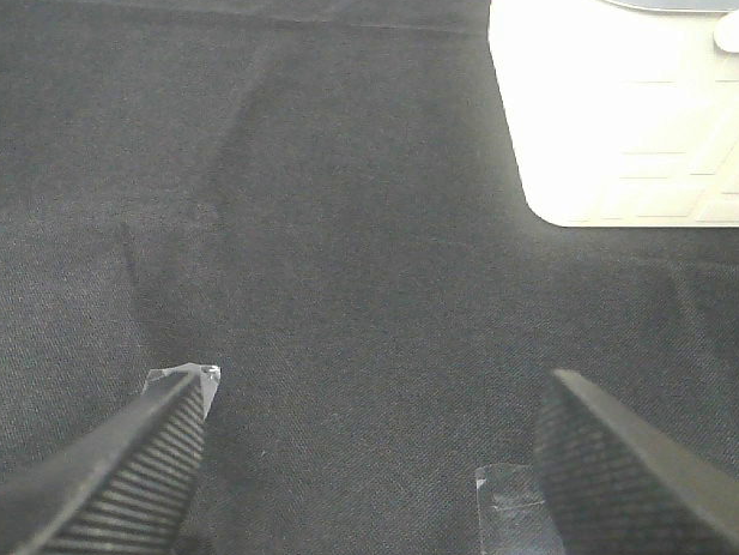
Guess how far the spot at (247, 470) is from the lens. I need it in millimetres. Roughly is fine. Leave out the unit.
Answer:
322
Which is the closer of the two, the spot at (484, 130) or the spot at (214, 329)?
Answer:
spot at (214, 329)
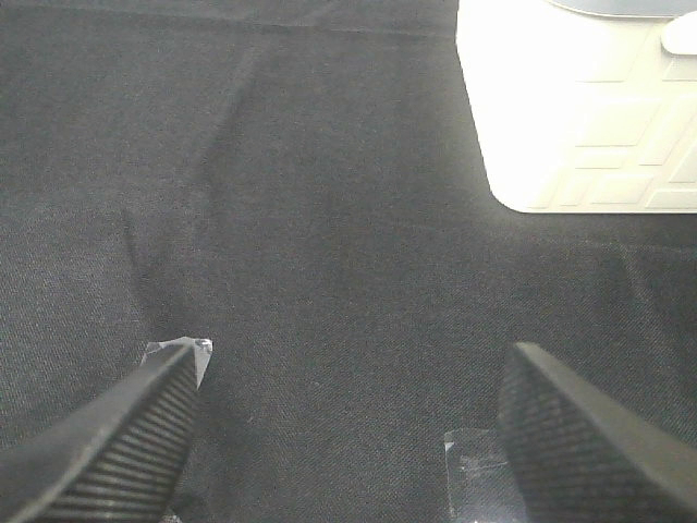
Guess how far the spot at (414, 222) is from the lens. I need it in millimetres. Roughly is fine. Leave out the unit.
Answer:
421
